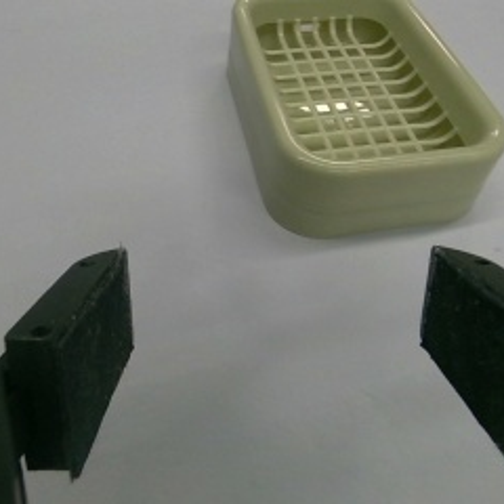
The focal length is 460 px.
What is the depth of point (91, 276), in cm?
8.6
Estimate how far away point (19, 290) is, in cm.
15.3
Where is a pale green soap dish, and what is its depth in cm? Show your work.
Position in the image: (376, 135)
Edge pixels: (240, 118), (500, 118)
Span in the image = 500 - 240 = 260 px
True span ≈ 9.8 cm
Depth = focal length · true span / span in the image = 460 · 9.8 / 260 = 17.3 cm
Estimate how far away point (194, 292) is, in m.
0.155
